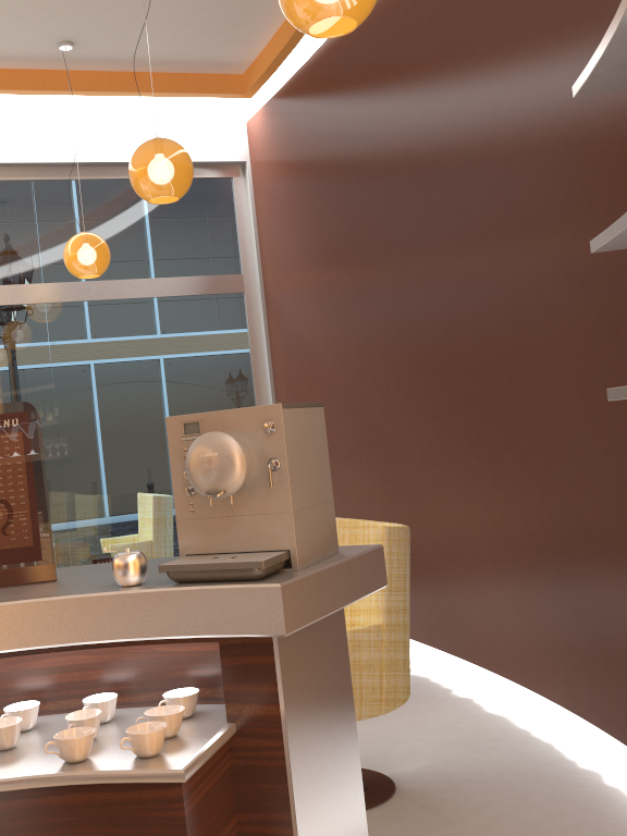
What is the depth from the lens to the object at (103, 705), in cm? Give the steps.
Edge pixels: (83, 707), (116, 707)
True size parallel to the image plane ≈ 6.9 cm
Size in the image = 116 − 83 = 33 px
Focal length ≈ 970 px
Distance from the camera = focal length × true size ÷ size in the image = 970 × 6.9 ÷ 33 = 202.8 cm
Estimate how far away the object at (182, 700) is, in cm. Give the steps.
Edge pixels: (159, 703), (197, 703)
True size parallel to the image plane ≈ 7.7 cm
Size in the image = 197 − 159 = 38 px
Distance from the camera = focal length × true size ÷ size in the image = 970 × 7.7 ÷ 38 = 196.6 cm
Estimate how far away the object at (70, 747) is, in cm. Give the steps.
Edge pixels: (44, 745), (91, 745)
True size parallel to the image plane ≈ 8.7 cm
Size in the image = 91 − 44 = 47 px
Distance from the camera = focal length × true size ÷ size in the image = 970 × 8.7 ÷ 47 = 179.6 cm
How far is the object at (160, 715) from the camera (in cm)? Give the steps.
Edge pixels: (143, 717), (183, 717)
True size parallel to the image plane ≈ 7.8 cm
Size in the image = 183 − 143 = 40 px
Distance from the camera = focal length × true size ÷ size in the image = 970 × 7.8 ÷ 40 = 189.2 cm
